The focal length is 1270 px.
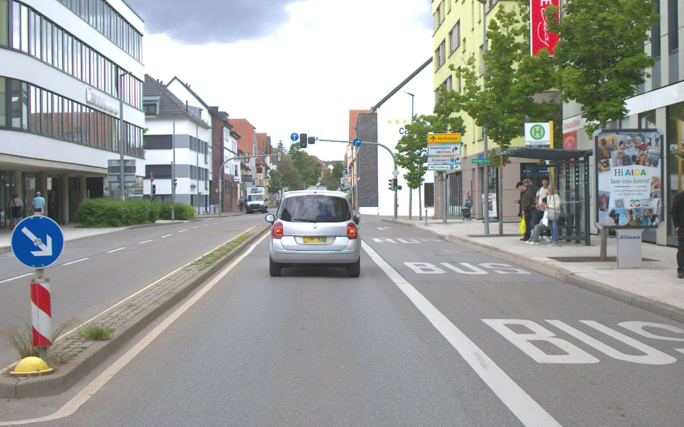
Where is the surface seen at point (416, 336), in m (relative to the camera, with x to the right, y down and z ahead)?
(0.81, 1.32, 13.68)

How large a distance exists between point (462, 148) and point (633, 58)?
33.5m

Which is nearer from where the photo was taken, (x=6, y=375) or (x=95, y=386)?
(x=95, y=386)

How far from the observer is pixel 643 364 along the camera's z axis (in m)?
11.8

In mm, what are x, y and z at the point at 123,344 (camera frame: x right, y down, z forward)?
(-2024, 1210, 11758)

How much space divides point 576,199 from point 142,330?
22.8 m

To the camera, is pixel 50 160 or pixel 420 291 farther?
pixel 50 160

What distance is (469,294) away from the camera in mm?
19342

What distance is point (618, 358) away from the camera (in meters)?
12.0

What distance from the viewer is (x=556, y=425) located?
27.9ft

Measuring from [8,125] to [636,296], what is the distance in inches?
1728

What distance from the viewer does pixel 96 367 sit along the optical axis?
1032 cm

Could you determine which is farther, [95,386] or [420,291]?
[420,291]

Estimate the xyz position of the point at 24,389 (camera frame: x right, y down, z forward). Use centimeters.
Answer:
(-235, 130, 939)

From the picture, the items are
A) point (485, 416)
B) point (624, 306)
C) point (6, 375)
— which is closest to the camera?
point (485, 416)

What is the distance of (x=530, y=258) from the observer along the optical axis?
90.2 feet

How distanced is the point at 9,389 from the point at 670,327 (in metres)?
8.54

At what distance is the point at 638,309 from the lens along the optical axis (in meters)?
17.2

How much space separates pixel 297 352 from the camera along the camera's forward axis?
12105mm

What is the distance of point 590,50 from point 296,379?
17.0 metres

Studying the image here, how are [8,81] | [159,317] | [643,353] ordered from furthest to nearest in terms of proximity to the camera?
[8,81]
[159,317]
[643,353]

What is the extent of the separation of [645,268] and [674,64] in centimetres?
934

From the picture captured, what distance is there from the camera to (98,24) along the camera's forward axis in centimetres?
7539
